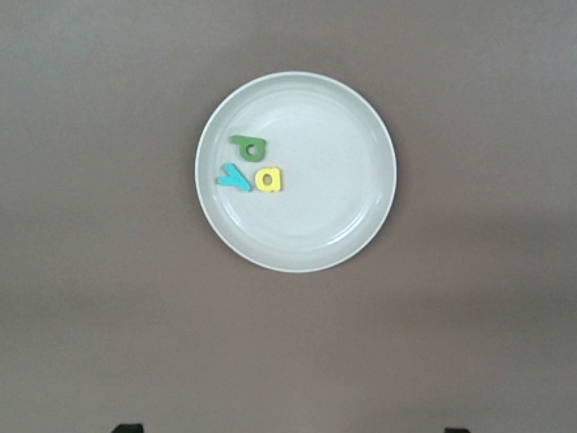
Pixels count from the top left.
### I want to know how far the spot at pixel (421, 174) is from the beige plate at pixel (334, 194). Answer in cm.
9.3 cm

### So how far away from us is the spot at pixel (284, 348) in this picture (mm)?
576 mm

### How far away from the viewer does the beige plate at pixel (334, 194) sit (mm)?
527 mm

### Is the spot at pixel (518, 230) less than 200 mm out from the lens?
No

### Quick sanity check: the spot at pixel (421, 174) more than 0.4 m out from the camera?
Yes

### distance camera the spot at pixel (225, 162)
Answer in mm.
524 mm

